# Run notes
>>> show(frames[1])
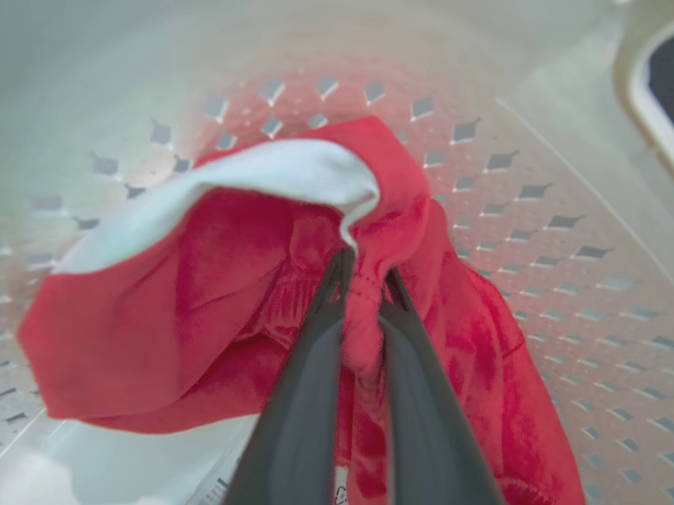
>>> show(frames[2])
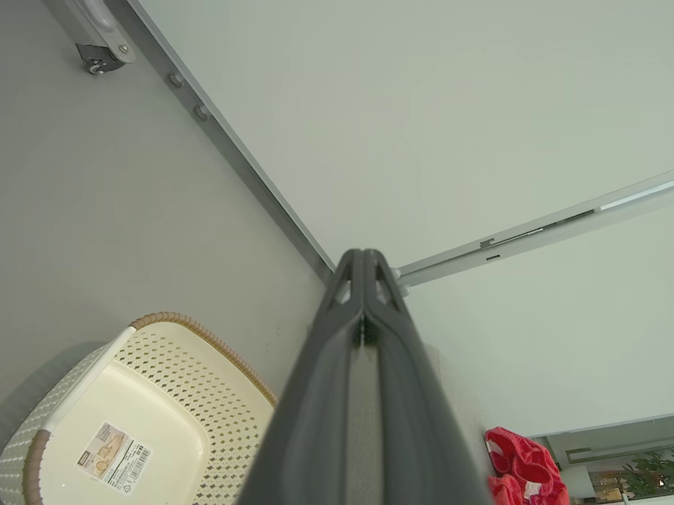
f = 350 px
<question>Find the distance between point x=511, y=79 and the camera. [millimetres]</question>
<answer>618mm.</answer>
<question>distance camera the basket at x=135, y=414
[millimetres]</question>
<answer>484mm.</answer>
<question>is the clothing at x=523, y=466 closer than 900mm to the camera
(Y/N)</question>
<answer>Y.</answer>
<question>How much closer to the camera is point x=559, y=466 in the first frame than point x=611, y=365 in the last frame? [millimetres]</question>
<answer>906mm.</answer>
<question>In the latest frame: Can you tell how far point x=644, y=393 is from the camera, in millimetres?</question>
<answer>1102mm.</answer>
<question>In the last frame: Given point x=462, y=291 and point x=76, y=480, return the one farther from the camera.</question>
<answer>Point x=462, y=291.</answer>
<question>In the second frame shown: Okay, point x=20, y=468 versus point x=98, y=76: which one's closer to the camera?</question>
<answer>Point x=20, y=468.</answer>
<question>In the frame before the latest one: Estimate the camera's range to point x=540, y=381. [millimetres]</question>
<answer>142mm.</answer>
